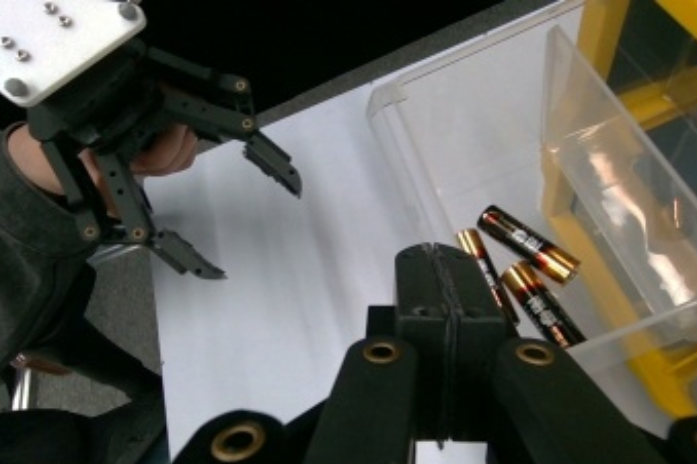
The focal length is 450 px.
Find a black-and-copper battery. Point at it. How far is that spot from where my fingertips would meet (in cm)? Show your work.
Where the fingertips would meet: at (421, 272), depth ≈ 11.2 cm
Black-and-copper battery: at (515, 235), depth ≈ 20.5 cm
Ahead = object depth - fingertip depth = 20.5 - 11.2 = 9.3 cm
Right of the fingertips ≈ 5.0 cm
Down from the fingertips ≈ -1.2 cm
Distance = √(ahead² + right² + down²) = √(9.3² + 5.0² + (-1.2)²) = 10.6 cm
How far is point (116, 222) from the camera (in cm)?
23.6
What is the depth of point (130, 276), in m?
1.153
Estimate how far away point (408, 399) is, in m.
0.063
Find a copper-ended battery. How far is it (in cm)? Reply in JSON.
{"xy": [469, 239], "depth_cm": 21.4}
